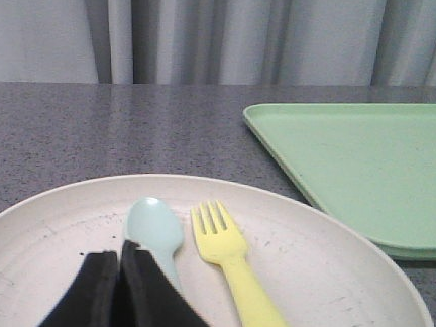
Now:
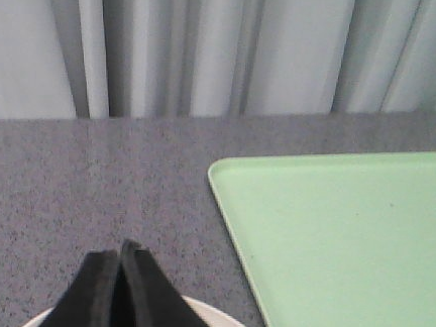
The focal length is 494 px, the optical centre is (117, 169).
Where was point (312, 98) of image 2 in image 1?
[350, 69]
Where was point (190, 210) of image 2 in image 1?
[224, 143]
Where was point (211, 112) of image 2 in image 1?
[242, 82]
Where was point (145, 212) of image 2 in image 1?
[174, 144]
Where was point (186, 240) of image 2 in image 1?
[221, 163]
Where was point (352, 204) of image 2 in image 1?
[409, 141]
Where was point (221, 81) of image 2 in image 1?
[253, 47]
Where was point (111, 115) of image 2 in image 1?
[135, 82]
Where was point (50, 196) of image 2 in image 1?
[69, 131]
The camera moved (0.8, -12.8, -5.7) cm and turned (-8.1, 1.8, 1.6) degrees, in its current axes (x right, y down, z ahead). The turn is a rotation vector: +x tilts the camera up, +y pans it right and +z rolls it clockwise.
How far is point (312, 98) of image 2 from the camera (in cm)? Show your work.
Same point in image 1: (350, 69)
Lens distortion: small
With the camera's turn undone = (350, 69) rotated by (8.1, -1.8, -1.6) degrees = (336, -11)
Disparity in y = -11 − 98 = -109 px
Pixels from centre = -11 − 169 = -180 px
Depth = (focal length × move down − pixels from centre × move ahead) / disparity = (494 × (-12.8) − (-180) × (-5.7)) / (-109) = (-6323.2 − 1026) / (-109) = -7349.2 / (-109) = 67.4 cm
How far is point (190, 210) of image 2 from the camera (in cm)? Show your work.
Same point in image 1: (224, 143)
Lens distortion: small
With the camera's turn undone = (224, 143) rotated by (8.1, -1.8, -1.6) degrees = (208, 70)
Disparity in y = 70 − 210 = -140 px
Pixels from centre = 70 − 169 = -99 px
Depth = (focal length × move down − pixels from centre × move ahead) / disparity = (494 × (-12.8) − (-99) × (-5.7)) / (-140) = (-6323.2 − 564.3) / (-140) = -6887.5 / (-140) = 49.2 cm
